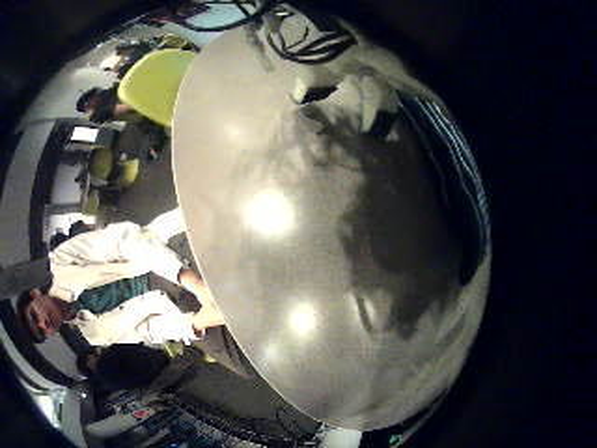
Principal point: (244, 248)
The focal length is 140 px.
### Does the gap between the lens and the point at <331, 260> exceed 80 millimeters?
no

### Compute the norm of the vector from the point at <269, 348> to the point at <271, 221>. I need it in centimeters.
8.6 centimeters or so.

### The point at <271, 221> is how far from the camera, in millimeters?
The camera is 74 millimeters from the point at <271, 221>.

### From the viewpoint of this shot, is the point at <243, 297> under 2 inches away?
no

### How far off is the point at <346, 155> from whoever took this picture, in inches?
Close to 2.0 inches.

